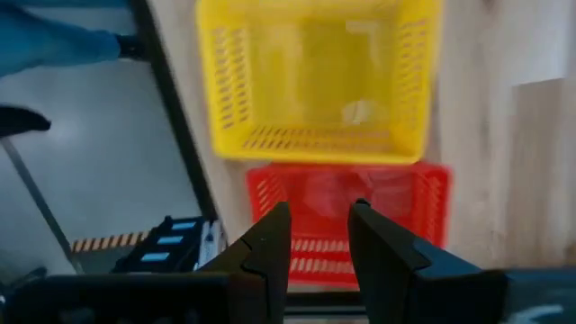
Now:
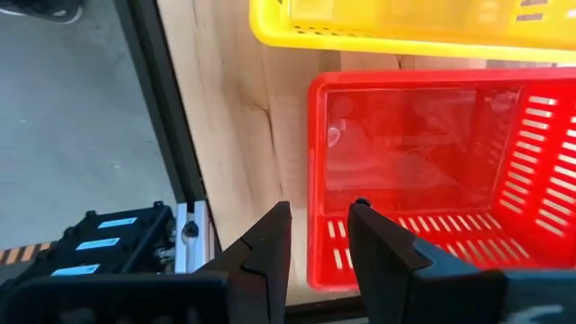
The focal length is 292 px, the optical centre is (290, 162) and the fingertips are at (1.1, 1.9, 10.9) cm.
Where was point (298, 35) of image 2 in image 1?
[244, 151]
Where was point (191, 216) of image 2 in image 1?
[210, 229]
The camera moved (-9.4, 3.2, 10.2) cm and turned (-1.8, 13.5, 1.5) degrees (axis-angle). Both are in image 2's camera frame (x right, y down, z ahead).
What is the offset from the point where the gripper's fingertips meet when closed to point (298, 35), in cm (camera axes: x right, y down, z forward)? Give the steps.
Same point in image 1: (244, 151)
Lens distortion: small
Corrected for the turn = (244, 151) rotated by (1.8, -13.5, -1.5) degrees = (169, 143)
Parallax in x = 169 - 298 = -129 px
Pixels from centre = 169 - 290 = -121 px
Depth = (focal length * move right - pixels from centre * move ahead) / parallax = (292 * (-9.4) - (-121) * 10.2) / (-129) = (-2744.8 - (-1234.2)) / (-129) = -1510.6 / (-129) = 11.7 cm
Right of the camera = (x - centre x) * depth / focal length = (298 - 290) * 11.7 / 292 = 0.3 cm
Down from the camera = (y - centre y) * depth / focal length = (35 - 162) * 11.7 / 292 = -5.1 cm
Offset = (right, down, depth) - fingertips = (0.3, -5.1, 11.7) - (1.1, 1.9, 10.9) = (-0.8, -7.0, 0.8) cm
Between the fingers? no
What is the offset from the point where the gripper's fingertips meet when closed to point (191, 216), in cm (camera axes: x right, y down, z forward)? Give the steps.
Same point in image 1: (210, 229)
Lens distortion: small
Corrected for the turn = (210, 229) rotated by (1.8, -13.5, -1.5) degrees = (132, 229)
Parallax in x = 132 - 191 = -59 px
Pixels from centre = 132 - 290 = -158 px
Depth = (focal length * move right - pixels from centre * move ahead) / parallax = (292 * (-9.4) - (-158) * 10.2) / (-59) = (-2744.8 - (-1611.6)) / (-59) = -1133.2 / (-59) = 19.2 cm
Right of the camera = (x - centre x) * depth / focal length = (191 - 290) * 19.2 / 292 = -6.5 cm
Down from the camera = (y - centre y) * depth / focal length = (216 - 162) * 19.2 / 292 = 3.6 cm
Offset = (right, down, depth) - fingertips = (-6.5, 3.6, 19.2) - (1.1, 1.9, 10.9) = (-7.6, 1.7, 8.3) cm
Between the fingers? no
